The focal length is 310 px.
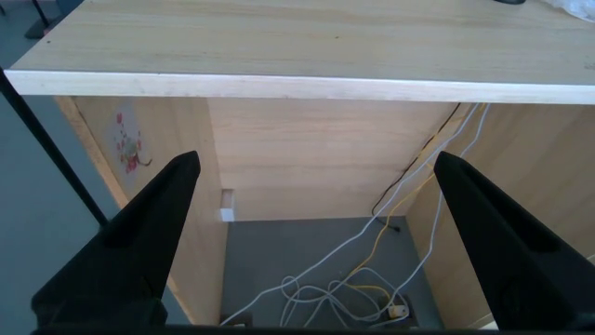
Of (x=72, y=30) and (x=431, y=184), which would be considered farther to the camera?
(x=431, y=184)

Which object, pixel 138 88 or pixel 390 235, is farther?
pixel 390 235

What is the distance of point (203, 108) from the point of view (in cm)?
72.0

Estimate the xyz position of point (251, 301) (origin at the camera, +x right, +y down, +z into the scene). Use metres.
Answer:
(-0.157, 0.422, 1.018)

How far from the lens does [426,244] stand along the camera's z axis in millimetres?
1118

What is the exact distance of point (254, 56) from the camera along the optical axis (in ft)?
0.686

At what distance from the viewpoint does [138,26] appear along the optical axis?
23.5 cm

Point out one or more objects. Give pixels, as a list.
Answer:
- loose cables [344, 288]

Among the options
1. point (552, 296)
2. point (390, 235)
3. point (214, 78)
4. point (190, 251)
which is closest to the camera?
point (552, 296)

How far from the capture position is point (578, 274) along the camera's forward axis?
2.99 inches

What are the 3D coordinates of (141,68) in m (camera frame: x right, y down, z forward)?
(-0.096, -0.064, 0.188)

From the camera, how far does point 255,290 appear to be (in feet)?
3.416

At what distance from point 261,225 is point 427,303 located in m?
0.647

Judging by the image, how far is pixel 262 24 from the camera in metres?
0.253

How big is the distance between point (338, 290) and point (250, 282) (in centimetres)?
30.4

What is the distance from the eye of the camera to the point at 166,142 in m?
0.449

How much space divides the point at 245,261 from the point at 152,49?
98.1cm

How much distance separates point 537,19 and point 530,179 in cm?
49.8
